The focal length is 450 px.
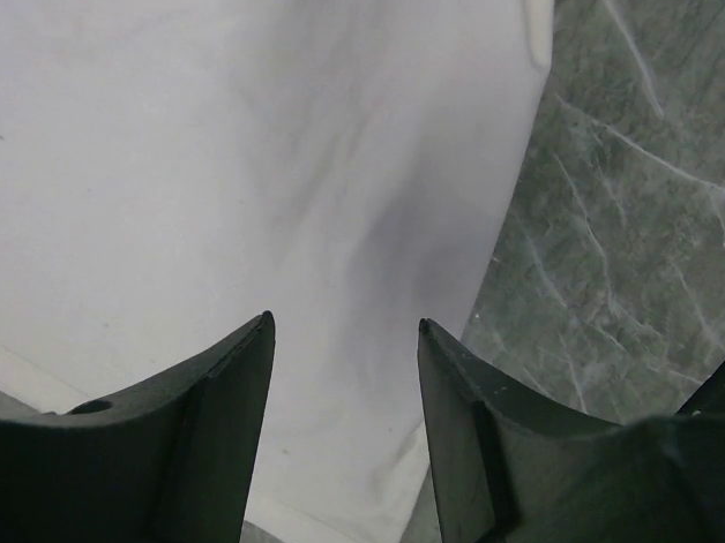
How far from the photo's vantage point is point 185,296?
0.234m

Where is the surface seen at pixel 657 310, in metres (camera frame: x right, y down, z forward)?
(0.146, 0.019, 0.221)

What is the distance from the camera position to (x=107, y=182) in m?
0.226

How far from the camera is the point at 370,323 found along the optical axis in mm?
231

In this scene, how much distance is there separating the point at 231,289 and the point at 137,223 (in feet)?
0.191

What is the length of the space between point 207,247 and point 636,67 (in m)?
0.220

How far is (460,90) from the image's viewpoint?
20.9 centimetres

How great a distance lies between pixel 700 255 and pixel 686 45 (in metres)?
0.096

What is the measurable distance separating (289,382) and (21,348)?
0.149 m

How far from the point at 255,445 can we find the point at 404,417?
127 mm

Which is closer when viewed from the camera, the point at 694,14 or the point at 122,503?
the point at 122,503

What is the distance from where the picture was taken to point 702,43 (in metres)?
0.199

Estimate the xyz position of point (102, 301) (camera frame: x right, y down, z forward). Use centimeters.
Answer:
(-13.8, 1.6, 23.7)

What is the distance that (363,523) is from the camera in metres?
0.251

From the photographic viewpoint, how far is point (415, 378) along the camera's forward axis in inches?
9.23

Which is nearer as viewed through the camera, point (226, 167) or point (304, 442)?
point (226, 167)

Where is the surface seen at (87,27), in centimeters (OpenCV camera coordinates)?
(-13.1, -11.7, 21.4)

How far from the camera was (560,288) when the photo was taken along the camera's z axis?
222 millimetres

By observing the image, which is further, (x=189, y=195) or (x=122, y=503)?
(x=189, y=195)

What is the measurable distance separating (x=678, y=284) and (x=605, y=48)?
117 mm

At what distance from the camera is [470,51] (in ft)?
0.674
